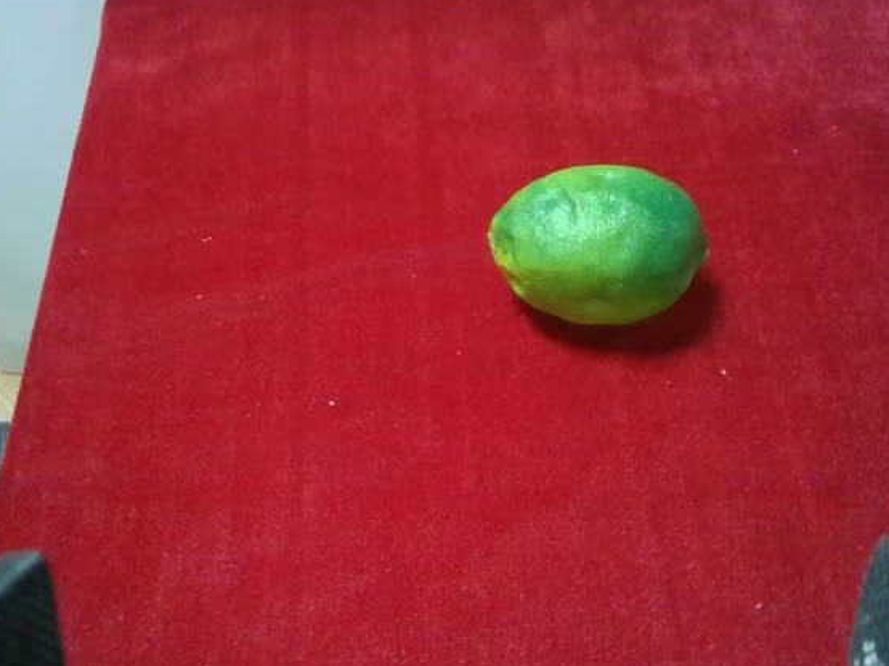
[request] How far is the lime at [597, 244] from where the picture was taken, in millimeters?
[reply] ~357 mm
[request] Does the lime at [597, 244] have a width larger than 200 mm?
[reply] no
